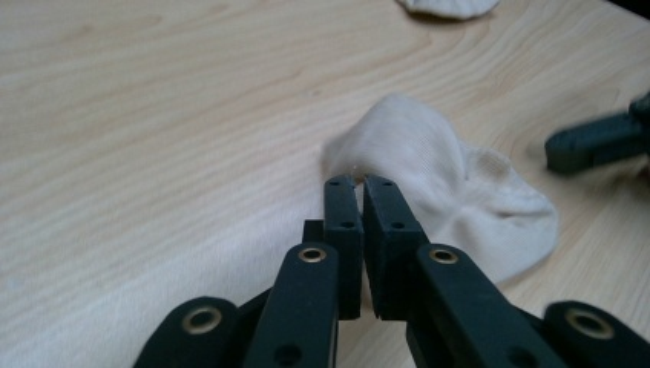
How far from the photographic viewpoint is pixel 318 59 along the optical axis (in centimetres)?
22.8

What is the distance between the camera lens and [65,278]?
0.115m

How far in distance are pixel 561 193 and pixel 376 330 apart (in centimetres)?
14.1

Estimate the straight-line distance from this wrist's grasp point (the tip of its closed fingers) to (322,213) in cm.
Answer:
3.9

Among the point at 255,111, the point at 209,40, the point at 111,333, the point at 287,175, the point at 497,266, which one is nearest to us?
the point at 111,333

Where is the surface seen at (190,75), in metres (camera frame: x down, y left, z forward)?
(-0.063, 0.078, 0.193)

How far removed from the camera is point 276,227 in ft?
0.468

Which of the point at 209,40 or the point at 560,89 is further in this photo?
the point at 560,89

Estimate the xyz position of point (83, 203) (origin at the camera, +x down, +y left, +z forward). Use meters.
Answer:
(0.008, 0.098, 0.133)

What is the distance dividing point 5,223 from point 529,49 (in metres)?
0.376

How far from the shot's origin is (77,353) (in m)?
0.103

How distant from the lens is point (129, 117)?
165mm

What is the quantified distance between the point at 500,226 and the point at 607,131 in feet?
0.282

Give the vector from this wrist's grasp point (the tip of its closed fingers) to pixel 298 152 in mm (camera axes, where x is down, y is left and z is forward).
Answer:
(-24, 23, 58)

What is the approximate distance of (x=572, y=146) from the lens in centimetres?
17.8

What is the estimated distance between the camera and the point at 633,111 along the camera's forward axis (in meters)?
0.172

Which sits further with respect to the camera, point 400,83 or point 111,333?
point 400,83

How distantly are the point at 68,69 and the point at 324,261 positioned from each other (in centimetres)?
19.3

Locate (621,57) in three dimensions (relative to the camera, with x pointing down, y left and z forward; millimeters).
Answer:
(-124, -290, 324)

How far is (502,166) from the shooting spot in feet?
0.576

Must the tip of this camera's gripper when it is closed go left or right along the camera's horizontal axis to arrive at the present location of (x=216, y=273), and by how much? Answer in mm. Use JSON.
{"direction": "left", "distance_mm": 51}

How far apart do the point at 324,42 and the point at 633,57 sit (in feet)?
1.049

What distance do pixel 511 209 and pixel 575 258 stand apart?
0.042 meters

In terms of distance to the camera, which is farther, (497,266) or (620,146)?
(620,146)

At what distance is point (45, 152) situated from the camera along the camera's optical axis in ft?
0.473

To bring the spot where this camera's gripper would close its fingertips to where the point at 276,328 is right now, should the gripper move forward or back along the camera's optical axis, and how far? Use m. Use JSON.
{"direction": "back", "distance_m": 0.062}

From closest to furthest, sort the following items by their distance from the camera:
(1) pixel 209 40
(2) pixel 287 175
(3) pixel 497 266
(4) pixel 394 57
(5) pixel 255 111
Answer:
(3) pixel 497 266 < (2) pixel 287 175 < (5) pixel 255 111 < (1) pixel 209 40 < (4) pixel 394 57
